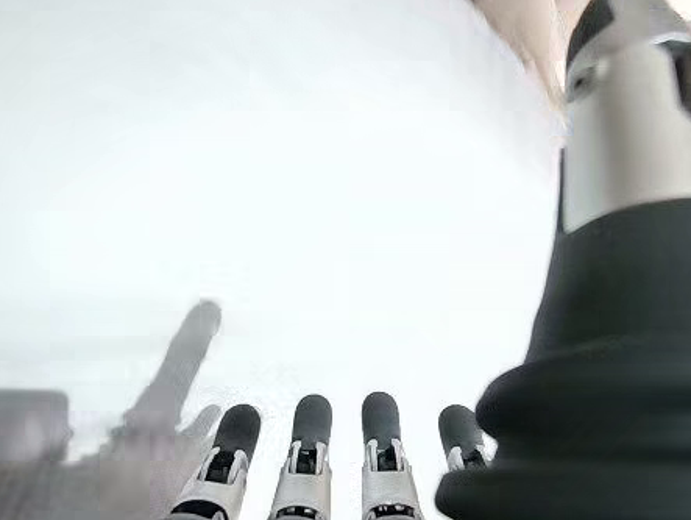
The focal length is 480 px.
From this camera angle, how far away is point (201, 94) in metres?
0.231

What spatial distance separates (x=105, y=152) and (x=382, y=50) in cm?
23.4

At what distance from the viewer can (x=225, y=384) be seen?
0.171m

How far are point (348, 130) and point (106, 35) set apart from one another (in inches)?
5.25

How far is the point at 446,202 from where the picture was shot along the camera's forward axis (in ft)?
1.095

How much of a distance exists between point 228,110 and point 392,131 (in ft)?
0.408

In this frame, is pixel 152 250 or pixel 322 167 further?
pixel 322 167

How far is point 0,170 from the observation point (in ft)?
0.530

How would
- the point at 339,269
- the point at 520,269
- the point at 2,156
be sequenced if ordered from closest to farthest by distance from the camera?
the point at 2,156 → the point at 339,269 → the point at 520,269

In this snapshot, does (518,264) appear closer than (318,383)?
No

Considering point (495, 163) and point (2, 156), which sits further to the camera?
point (495, 163)

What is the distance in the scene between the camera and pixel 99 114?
0.637ft

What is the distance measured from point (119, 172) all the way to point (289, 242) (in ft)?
0.247

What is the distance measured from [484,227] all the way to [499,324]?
0.076m

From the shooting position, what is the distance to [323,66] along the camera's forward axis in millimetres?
304

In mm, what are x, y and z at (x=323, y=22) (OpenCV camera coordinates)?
(-15, -154, 322)

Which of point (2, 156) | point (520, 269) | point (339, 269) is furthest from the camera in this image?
point (520, 269)

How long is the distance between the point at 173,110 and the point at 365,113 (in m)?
0.133

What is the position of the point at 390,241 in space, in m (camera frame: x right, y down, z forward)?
(0.026, -0.010, 0.274)

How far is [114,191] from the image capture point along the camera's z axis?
0.591ft

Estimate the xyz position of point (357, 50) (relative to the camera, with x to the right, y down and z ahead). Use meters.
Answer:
(0.008, -0.141, 0.334)

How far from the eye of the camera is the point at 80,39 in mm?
208

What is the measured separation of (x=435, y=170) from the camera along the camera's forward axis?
340 mm
